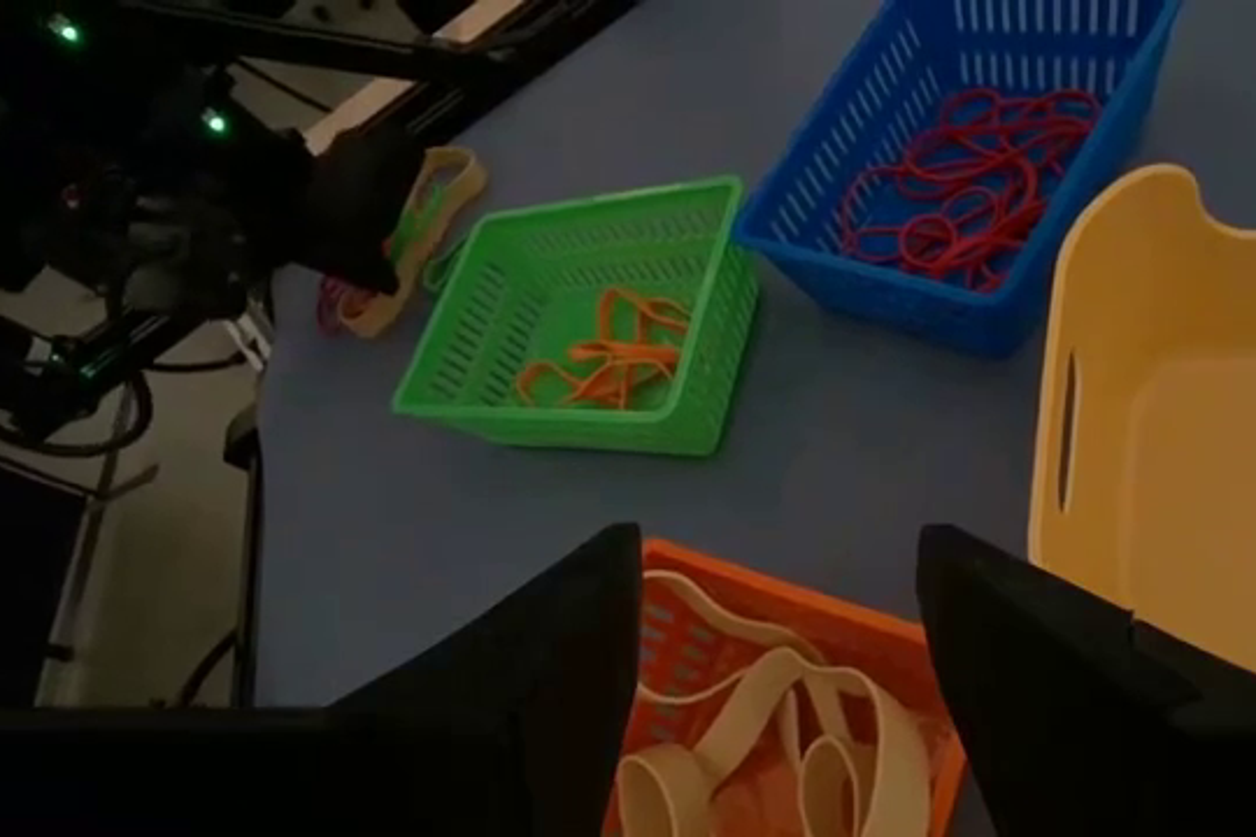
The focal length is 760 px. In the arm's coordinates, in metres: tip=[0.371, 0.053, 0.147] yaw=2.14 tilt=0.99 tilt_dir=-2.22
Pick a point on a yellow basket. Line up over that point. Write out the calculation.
Yellow basket: pixel (1247, 466)
Spot straight below the gripper: (993, 718)
Offset right in the image: about 0.086 m
Offset up in the image: about 0.064 m
Image right, in the arm's axes = (cos(yaw), sin(yaw)) = (cos(2.14), sin(2.14)) = (-0.539, 0.842)
Image up, in the arm's axes = (-sin(yaw), cos(yaw)) = (-0.842, -0.539)
Move = offset right * image right + offset up * image up = 0.086 * (-0.539, 0.842) + 0.064 * (-0.842, -0.539) = (-0.100, 0.038) m
New position = tip + move = (0.371, 0.053) + (-0.100, 0.038) = (0.271, 0.091) m
Distance to move = sqrt((-0.100)^2 + 0.038^2) = 0.107 m
Lined up before moving (within 0.02 m)? 0.107 >= 0.02, so no
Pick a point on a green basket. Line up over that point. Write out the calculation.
Green basket: pixel (636, 240)
Spot straight below the gripper: (993, 718)
Offset right in the image: about -0.114 m
Offset up in the image: about 0.213 m
Image right, in the arm's axes = (cos(yaw), sin(yaw)) = (cos(2.14), sin(2.14)) = (-0.539, 0.842)
Image up, in the arm's axes = (-sin(yaw), cos(yaw)) = (-0.842, -0.539)
Move = offset right * image right + offset up * image up = -0.114 * (-0.539, 0.842) + 0.213 * (-0.842, -0.539) = (-0.118, -0.211) m
New position = tip + move = (0.371, 0.053) + (-0.118, -0.211) = (0.253, -0.158) m
Distance to move = sqrt((-0.118)^2 + (-0.211)^2) = 0.242 m
Lined up before moving (within 0.02 m)? 0.242 >= 0.02, so no
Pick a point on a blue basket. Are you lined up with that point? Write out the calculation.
Blue basket: pixel (1029, 47)
Spot straight below the gripper: (993, 718)
Offset right in the image: about 0.067 m
Offset up in the image: about 0.254 m
Image right, in the arm's axes = (cos(yaw), sin(yaw)) = (cos(2.14), sin(2.14)) = (-0.539, 0.842)
Image up, in the arm's axes = (-sin(yaw), cos(yaw)) = (-0.842, -0.539)
Move = offset right * image right + offset up * image up = 0.067 * (-0.539, 0.842) + 0.254 * (-0.842, -0.539) = (-0.250, -0.080) m
New position = tip + move = (0.371, 0.053) + (-0.250, -0.080) = (0.121, -0.027) m
Distance to move = sqrt((-0.250)^2 + (-0.080)^2) = 0.262 m
Lined up (within 0.02 m)? 0.262 >= 0.02, so no
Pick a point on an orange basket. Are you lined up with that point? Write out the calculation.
Orange basket: pixel (875, 642)
Spot straight below the gripper: (993, 718)
Offset right in the image: about -0.020 m
Offset up in the image: about 0.014 m
Image right, in the arm's axes = (cos(yaw), sin(yaw)) = (cos(2.14), sin(2.14)) = (-0.539, 0.842)
Image up, in the arm's axes = (-sin(yaw), cos(yaw)) = (-0.842, -0.539)
Move = offset right * image right + offset up * image up = -0.020 * (-0.539, 0.842) + 0.014 * (-0.842, -0.539) = (-0.001, -0.024) m
New position = tip + move = (0.371, 0.053) + (-0.001, -0.024) = (0.370, 0.029) m
Distance to move = sqrt((-0.001)^2 + (-0.024)^2) = 0.024 m
Lined up (within 0.02 m)? 0.024 >= 0.02, so no
